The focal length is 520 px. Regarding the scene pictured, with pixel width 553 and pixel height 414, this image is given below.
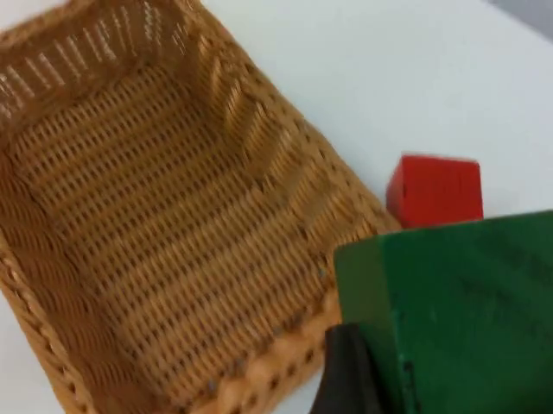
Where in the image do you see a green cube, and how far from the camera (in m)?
[454, 305], 0.086 m

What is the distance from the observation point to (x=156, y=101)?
1.300 ft

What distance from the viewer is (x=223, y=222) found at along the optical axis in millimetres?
357

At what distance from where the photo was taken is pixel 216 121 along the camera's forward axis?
0.384 meters

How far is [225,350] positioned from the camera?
32.0cm

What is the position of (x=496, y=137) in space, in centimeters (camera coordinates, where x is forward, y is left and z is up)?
(40.4, -16.8, 6.4)

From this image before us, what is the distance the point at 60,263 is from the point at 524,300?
30.1 cm

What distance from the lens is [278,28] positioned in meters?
0.442

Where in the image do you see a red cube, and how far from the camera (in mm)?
[434, 191], 326 mm

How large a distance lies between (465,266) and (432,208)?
24.3 cm

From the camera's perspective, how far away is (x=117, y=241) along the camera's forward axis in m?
0.349

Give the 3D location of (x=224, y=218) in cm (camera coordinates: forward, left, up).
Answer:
(35.8, 3.5, 0.2)

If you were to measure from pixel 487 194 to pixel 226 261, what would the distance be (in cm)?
19.5

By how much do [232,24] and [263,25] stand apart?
27 mm

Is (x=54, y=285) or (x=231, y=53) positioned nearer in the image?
(x=54, y=285)

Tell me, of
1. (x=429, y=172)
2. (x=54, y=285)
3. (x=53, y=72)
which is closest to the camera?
(x=54, y=285)

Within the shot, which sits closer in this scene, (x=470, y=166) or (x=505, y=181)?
(x=470, y=166)

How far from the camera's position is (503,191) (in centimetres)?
38.5

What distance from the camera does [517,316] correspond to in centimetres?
8.7
